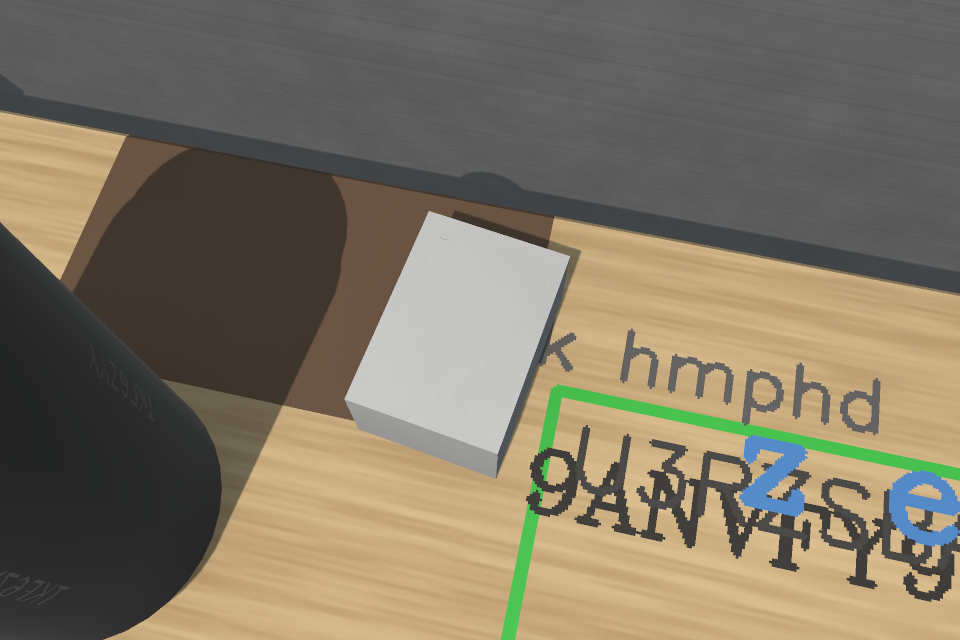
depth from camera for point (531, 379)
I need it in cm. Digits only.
24.0
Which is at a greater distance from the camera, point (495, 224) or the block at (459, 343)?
point (495, 224)
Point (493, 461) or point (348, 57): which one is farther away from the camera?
point (348, 57)
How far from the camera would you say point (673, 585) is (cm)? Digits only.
22.2
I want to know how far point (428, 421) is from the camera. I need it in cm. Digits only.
21.2
